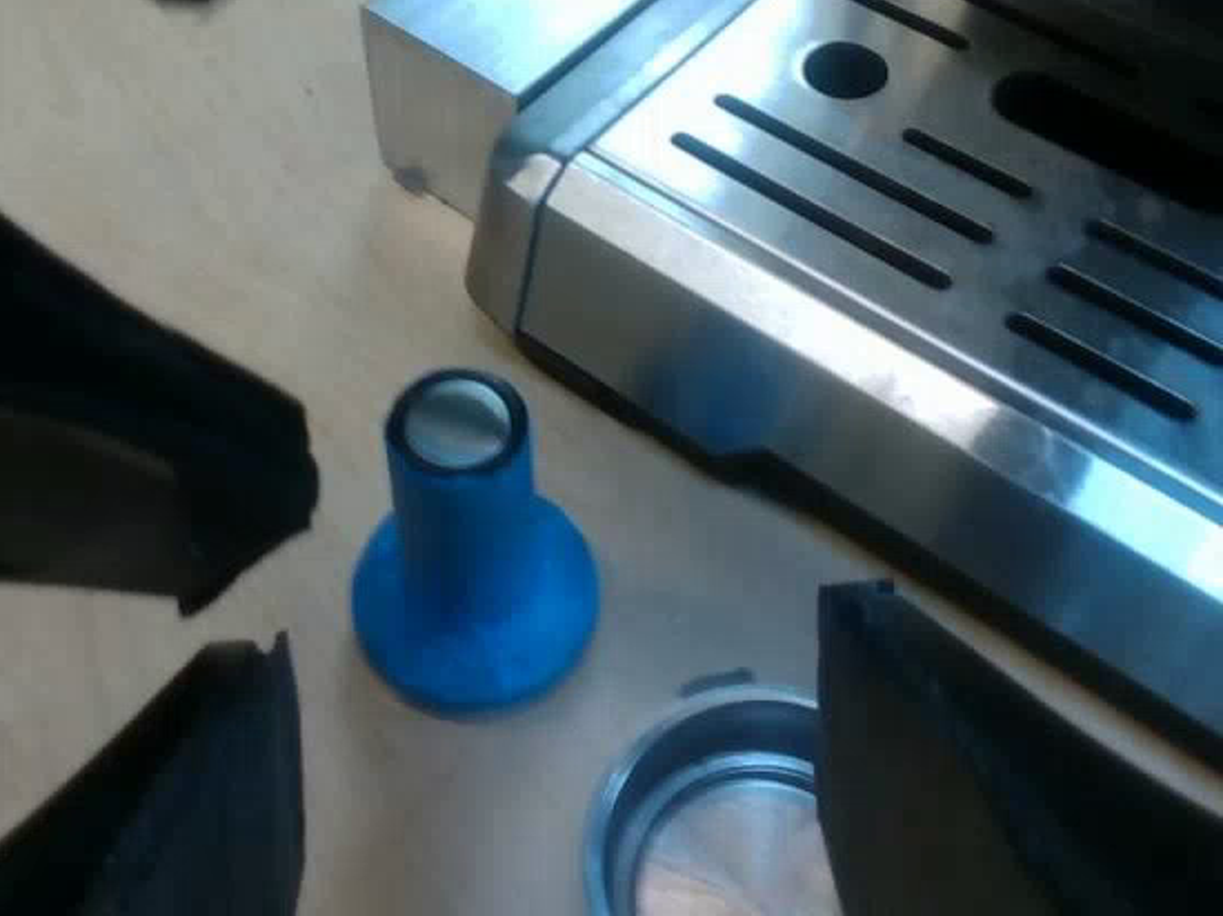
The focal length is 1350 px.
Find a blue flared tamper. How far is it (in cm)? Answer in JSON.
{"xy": [468, 561], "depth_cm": 24.1}
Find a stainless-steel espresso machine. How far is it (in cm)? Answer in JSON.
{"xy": [866, 183], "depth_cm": 27.9}
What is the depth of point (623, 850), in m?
0.230
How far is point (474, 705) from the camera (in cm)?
26.3
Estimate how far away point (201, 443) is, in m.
0.103
